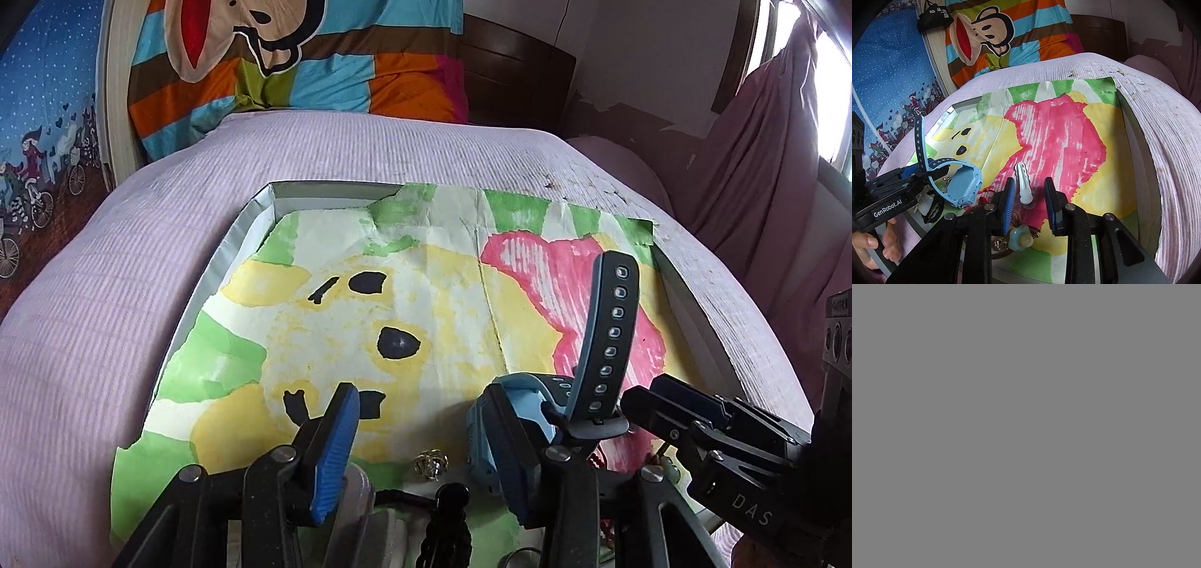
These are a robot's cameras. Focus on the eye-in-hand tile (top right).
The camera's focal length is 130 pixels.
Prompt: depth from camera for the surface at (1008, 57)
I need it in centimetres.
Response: Roughly 99.1 centimetres.

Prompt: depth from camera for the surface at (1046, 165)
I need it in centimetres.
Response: Roughly 14.7 centimetres.

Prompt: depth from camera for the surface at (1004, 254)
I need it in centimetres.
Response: Roughly 9.2 centimetres.

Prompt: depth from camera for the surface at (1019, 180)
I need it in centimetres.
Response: Roughly 13.6 centimetres.

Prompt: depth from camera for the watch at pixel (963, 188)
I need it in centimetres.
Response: Roughly 13.3 centimetres.

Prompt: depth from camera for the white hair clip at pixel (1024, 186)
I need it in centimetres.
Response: Roughly 12.9 centimetres.

